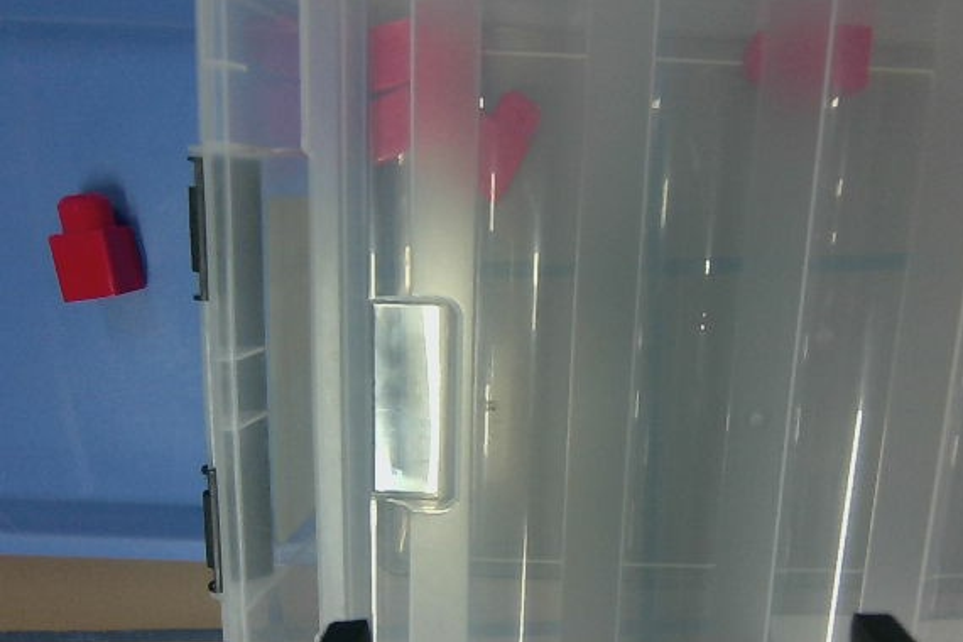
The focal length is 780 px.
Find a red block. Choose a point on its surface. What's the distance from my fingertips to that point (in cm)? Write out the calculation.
Where the fingertips would meet: pixel (605, 634), depth ≈ 16.0 cm
Red block: pixel (95, 252), depth ≈ 42.2 cm
Forward = object depth - fingertip depth = 42.2 - 16.0 = 26.2 cm
Right of the fingertips ≈ -25.5 cm
Down from the fingertips ≈ -11.2 cm
Distance = √(forward² + right² + down²) = √(26.2² + (-25.5)² + (-11.2)²) = 38.2 cm
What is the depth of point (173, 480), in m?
0.481
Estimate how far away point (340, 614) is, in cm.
30.7
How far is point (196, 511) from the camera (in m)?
0.480
